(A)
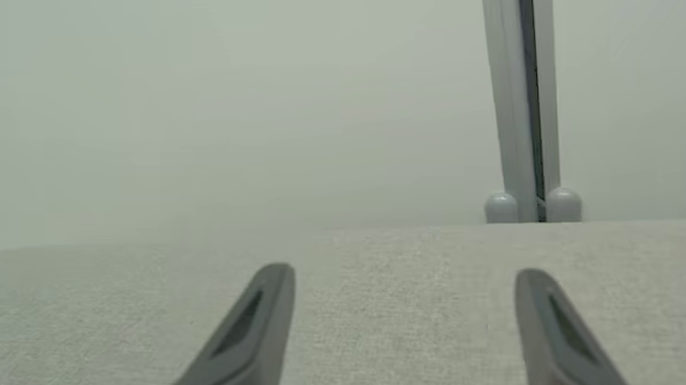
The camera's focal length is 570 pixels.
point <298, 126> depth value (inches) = 28
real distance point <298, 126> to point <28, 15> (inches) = 15
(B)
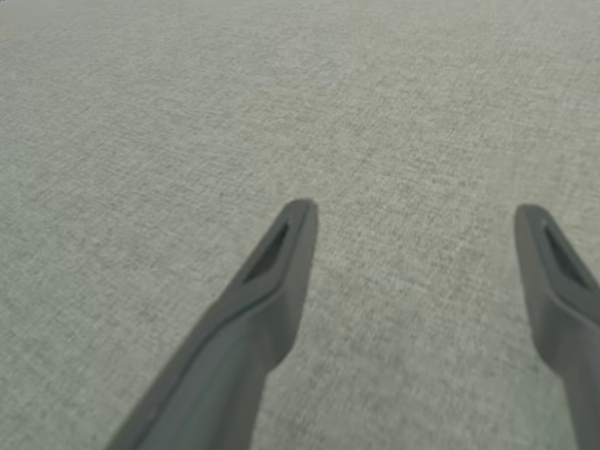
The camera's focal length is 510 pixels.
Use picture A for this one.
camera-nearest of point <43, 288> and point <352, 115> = point <43, 288>
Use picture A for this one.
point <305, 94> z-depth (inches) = 27
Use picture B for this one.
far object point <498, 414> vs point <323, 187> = point <323, 187>
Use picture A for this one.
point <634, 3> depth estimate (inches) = 21
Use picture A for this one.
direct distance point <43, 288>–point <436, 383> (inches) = 14
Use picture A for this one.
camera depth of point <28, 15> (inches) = 31
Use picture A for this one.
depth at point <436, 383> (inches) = 10
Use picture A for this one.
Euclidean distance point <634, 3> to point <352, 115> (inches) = 12
